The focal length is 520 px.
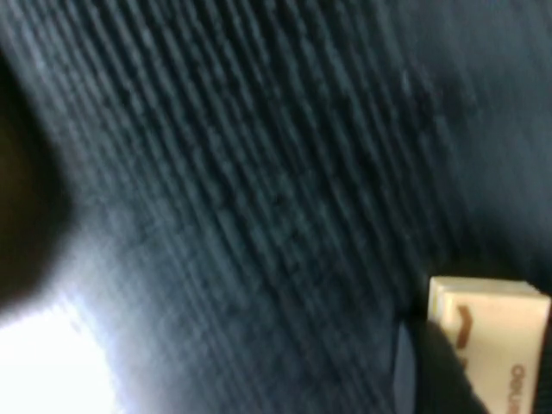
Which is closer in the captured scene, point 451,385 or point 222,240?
point 451,385

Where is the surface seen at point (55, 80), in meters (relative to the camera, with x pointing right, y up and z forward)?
(-0.048, 0.030, 0.118)

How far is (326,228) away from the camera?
121 millimetres

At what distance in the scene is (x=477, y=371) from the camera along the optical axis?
10.8 cm

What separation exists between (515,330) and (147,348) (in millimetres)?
84

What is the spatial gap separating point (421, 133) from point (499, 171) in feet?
0.06

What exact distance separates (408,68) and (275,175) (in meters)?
0.04

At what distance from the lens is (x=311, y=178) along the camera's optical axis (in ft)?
0.39

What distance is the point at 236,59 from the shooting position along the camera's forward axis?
0.382ft

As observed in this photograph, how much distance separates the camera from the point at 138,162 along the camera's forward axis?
12.1 centimetres

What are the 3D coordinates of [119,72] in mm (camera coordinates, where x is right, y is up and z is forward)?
(-33, 31, 117)

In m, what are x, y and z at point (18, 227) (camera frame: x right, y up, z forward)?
(-0.060, -0.003, 0.126)

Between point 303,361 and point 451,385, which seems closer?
point 451,385

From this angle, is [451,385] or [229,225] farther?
[229,225]

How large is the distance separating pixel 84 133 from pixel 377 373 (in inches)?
3.54

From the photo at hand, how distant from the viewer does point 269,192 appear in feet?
0.39

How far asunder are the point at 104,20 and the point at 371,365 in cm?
10.1

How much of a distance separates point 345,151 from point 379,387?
0.06 metres

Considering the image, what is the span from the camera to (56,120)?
0.398 ft

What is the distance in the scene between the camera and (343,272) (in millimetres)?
122

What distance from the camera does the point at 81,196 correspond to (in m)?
0.12
